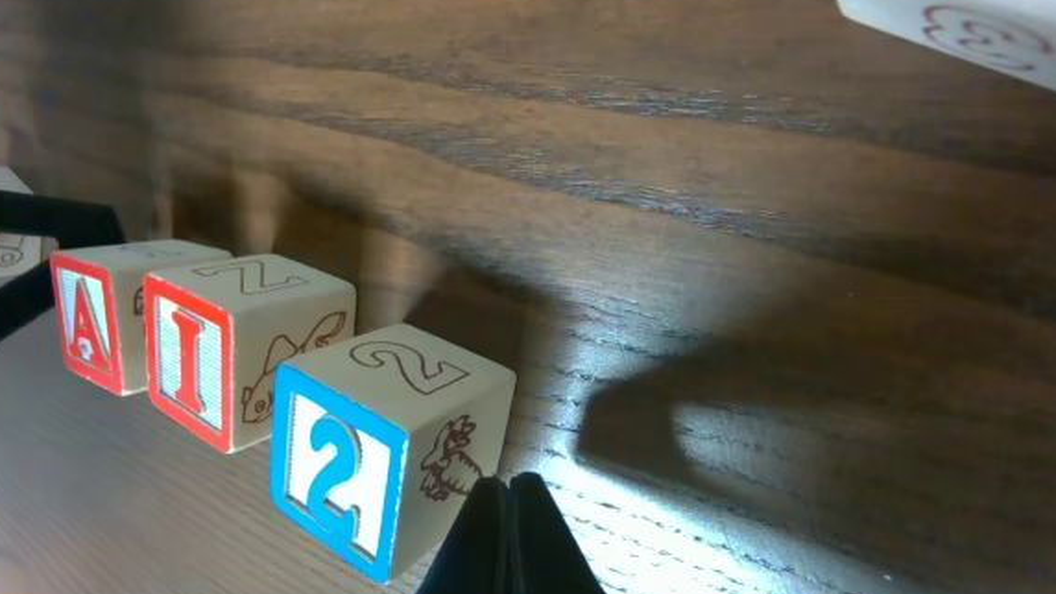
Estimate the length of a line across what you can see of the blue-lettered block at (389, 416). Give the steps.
Physical span ≈ 4.0 cm
Opposite edges: (306, 528), (445, 342)
Span in pixels = sqrt((445 - 306)^2 + (528 - 342)^2) = 232 px
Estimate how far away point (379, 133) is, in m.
0.117
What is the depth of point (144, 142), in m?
0.164
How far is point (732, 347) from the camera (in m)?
0.087
